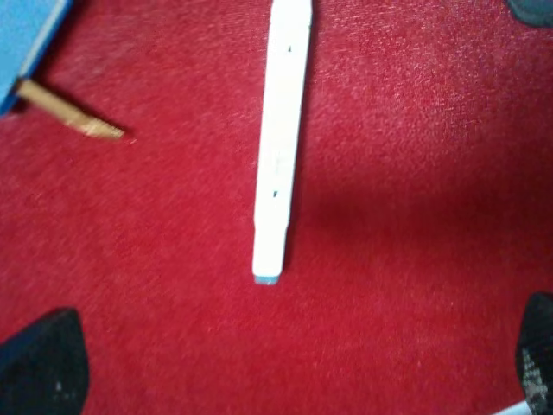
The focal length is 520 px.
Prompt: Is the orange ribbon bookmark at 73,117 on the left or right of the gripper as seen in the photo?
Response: Pretty sure it's left.

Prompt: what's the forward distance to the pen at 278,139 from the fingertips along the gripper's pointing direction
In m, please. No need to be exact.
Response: The pen at 278,139 is 0.12 m ahead.

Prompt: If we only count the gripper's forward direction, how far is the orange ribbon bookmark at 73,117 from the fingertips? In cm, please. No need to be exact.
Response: About 12 cm along the axis.

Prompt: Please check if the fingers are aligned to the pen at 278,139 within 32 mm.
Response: yes

